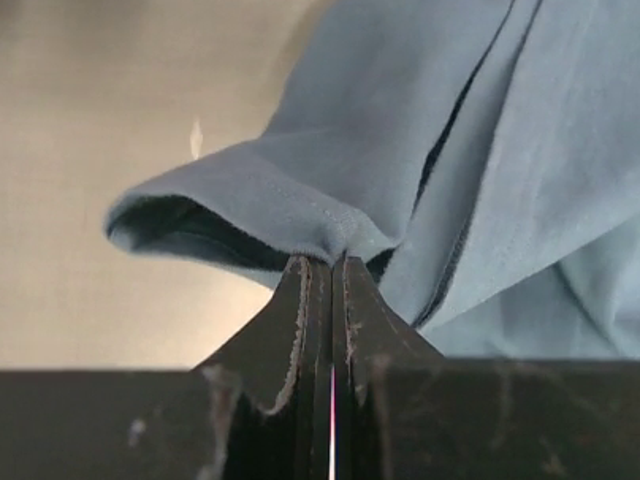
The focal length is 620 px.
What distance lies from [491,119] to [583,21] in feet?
0.213

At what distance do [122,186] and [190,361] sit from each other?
8.7 centimetres

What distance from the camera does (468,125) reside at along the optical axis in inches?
10.78

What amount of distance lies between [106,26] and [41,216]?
8.6 cm

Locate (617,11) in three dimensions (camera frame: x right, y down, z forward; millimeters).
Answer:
(141, -108, 280)

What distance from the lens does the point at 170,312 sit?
0.289m

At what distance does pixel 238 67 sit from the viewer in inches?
10.35

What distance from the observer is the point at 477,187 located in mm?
278

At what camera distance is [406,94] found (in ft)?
0.835

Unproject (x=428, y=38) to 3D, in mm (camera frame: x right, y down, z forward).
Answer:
(46, -86, 258)

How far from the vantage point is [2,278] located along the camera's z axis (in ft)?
0.905

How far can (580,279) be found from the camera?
1.005 feet

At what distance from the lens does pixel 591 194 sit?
0.285 metres

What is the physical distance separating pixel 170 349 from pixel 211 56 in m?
0.134

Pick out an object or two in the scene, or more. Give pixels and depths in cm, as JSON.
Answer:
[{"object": "cloth", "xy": [596, 91], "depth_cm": 28.4}]

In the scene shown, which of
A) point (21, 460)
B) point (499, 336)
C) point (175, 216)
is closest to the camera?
point (21, 460)

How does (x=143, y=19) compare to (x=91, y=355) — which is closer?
(x=143, y=19)

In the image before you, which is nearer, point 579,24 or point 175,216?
point 175,216
